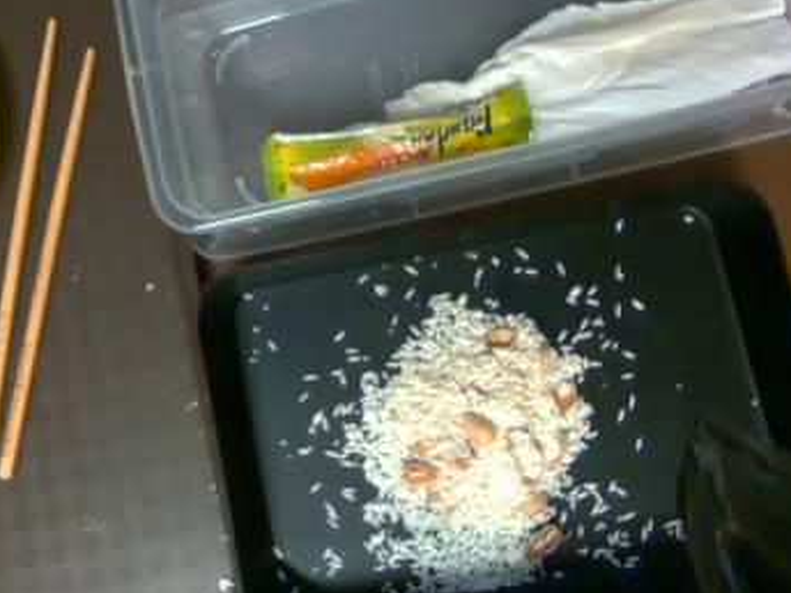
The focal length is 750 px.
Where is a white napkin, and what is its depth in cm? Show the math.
Pixel: (617, 60)
Edges: (391, 119), (782, 14)
Apparent size = sqrt((782 - 391)^2 + (119 - 14)^2) = 405 px
Real size: about 19.3 cm
Depth = focal length * real size / apparent size = 750 * 19.3 / 405 = 35.7 cm
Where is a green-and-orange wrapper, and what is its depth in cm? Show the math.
Pixel: (311, 162)
Edges: (265, 169), (529, 117)
Apparent size = sqrt((529 - 265)^2 + (169 - 117)^2) = 269 px
Real size: about 13.1 cm
Depth = focal length * real size / apparent size = 750 * 13.1 / 269 = 36.5 cm
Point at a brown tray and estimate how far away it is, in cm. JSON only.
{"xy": [86, 541], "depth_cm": 38.9}
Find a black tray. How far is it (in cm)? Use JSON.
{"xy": [713, 336], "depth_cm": 36.1}
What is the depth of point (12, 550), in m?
0.394
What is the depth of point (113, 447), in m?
0.394
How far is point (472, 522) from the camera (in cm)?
36.2
